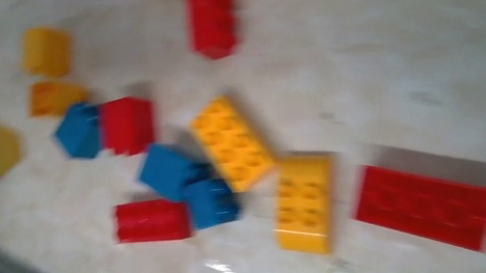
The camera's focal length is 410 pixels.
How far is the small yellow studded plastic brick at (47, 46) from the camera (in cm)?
38.4
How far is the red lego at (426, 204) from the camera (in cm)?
21.9
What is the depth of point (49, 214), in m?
0.412
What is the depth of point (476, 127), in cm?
22.0
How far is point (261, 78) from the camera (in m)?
0.291
